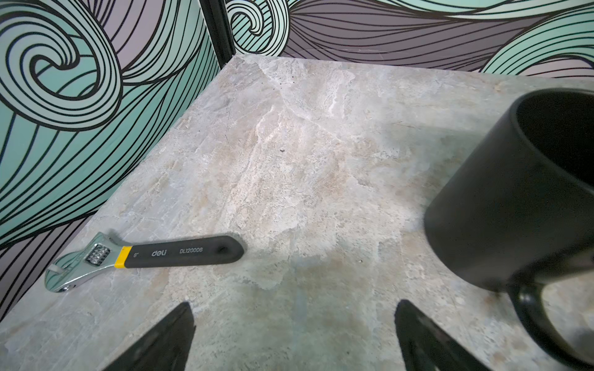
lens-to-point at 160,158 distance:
246 millimetres
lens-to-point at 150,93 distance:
297 millimetres
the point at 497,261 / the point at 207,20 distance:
488 millimetres
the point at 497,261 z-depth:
129 millimetres
